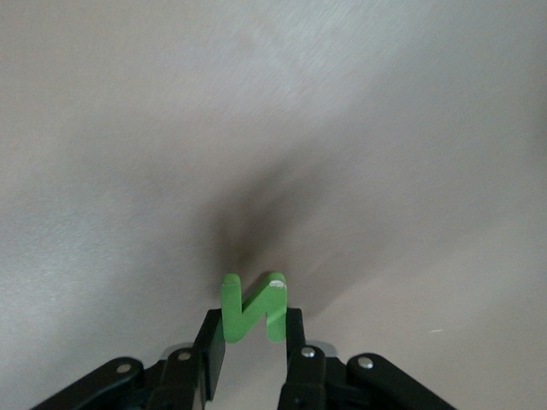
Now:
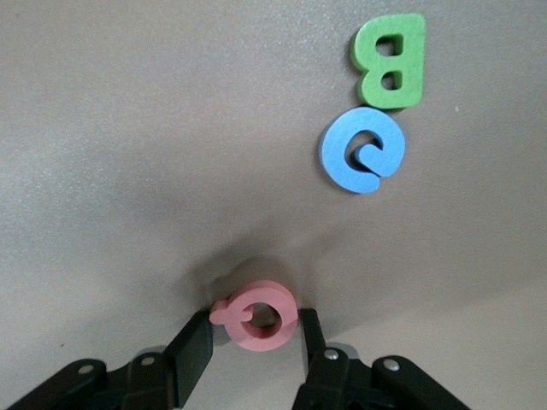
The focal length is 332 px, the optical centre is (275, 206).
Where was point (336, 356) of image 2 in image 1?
on the gripper
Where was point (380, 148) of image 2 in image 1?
out of view
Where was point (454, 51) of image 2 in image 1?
out of view
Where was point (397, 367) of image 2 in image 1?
on the gripper
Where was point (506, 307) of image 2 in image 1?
out of view
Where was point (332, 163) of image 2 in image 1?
out of view
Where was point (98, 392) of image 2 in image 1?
on the gripper
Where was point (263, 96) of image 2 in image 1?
out of view
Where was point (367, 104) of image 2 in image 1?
out of view
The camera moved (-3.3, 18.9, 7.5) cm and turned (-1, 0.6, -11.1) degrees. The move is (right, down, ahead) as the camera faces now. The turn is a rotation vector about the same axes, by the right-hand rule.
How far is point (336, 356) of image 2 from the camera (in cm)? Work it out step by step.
In image 1: it moves with the camera, so can't triangulate
Depth ≈ 11.3 cm
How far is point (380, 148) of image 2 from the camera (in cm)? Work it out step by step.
In image 1: out of view, so can't triangulate
Depth ≈ 12.7 cm
